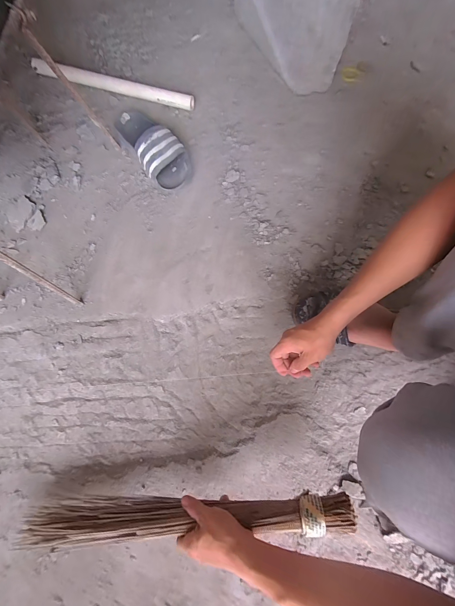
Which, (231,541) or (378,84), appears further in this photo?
(378,84)

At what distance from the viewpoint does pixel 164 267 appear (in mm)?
575

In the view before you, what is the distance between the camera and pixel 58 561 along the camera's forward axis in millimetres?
422

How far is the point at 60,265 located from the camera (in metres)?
0.573

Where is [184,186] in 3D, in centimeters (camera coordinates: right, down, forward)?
(-10.4, -28.1, 61.1)

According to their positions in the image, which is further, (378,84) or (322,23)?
(378,84)

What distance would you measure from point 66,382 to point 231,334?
0.351 m

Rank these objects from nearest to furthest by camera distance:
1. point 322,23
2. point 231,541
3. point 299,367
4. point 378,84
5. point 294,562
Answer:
point 294,562 < point 231,541 < point 299,367 < point 322,23 < point 378,84

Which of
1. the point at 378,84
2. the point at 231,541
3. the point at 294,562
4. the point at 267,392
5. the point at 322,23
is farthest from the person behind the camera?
the point at 378,84

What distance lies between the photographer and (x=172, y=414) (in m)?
0.489

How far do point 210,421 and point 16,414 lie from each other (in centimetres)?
38.6

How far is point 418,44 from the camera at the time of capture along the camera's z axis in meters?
0.751

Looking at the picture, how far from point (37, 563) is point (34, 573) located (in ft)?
0.042

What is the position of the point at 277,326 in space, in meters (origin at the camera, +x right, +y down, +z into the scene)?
(0.108, 0.052, 0.536)

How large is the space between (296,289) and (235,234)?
19.4cm

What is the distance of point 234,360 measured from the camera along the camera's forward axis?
51.7 cm

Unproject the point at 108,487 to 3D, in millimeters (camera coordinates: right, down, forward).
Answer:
(-217, 337, 445)

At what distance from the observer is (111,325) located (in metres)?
0.537

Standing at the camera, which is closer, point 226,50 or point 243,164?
point 243,164

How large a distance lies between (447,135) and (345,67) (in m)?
0.338

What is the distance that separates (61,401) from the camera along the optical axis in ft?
1.638

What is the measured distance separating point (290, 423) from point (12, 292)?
655 millimetres

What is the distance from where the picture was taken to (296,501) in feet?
1.189
